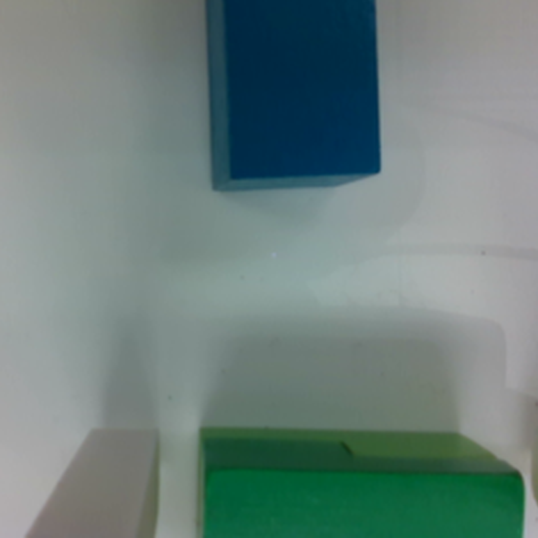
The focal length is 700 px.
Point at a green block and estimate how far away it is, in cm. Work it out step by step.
Position in the image: (281, 484)
Opposite edges: (201, 483), (520, 483)
Apparent size = 520 - 201 = 319 px
True size ≈ 5.8 cm
Distance from the camera = focal length × true size / apparent size = 700 × 5.8 / 319 = 12.7 cm
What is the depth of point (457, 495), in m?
0.13
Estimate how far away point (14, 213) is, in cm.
15.6
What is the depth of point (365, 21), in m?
0.13
